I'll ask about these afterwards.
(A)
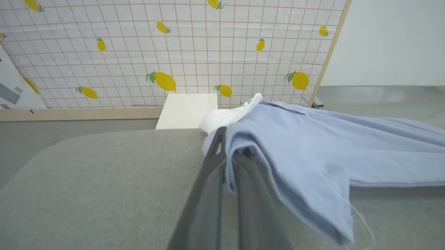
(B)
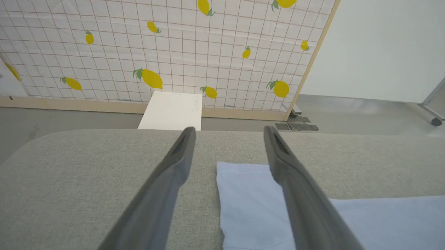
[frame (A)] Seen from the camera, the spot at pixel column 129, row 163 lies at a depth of 242 mm.
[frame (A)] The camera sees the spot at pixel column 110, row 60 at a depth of 661 mm.
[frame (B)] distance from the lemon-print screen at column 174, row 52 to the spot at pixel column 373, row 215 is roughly 730 mm
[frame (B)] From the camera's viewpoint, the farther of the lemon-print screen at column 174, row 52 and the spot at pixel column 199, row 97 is the spot at pixel column 199, row 97.
